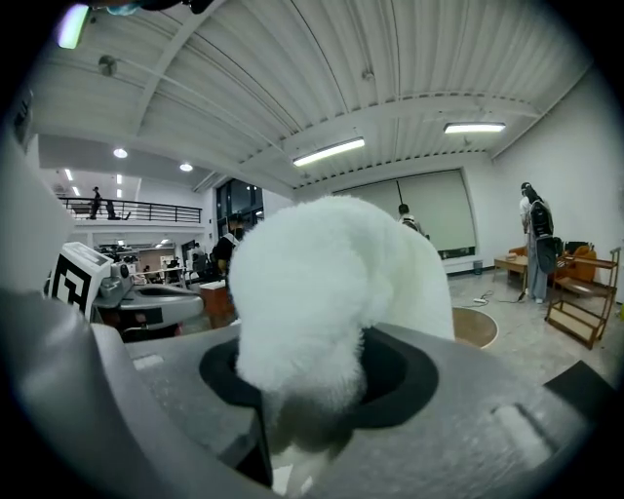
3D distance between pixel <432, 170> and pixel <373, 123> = 7.4ft
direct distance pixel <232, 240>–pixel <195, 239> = 26.4ft
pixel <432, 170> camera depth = 9.1ft
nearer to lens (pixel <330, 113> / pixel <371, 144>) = Pixel <330, 113>
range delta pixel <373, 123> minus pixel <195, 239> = -17.8ft
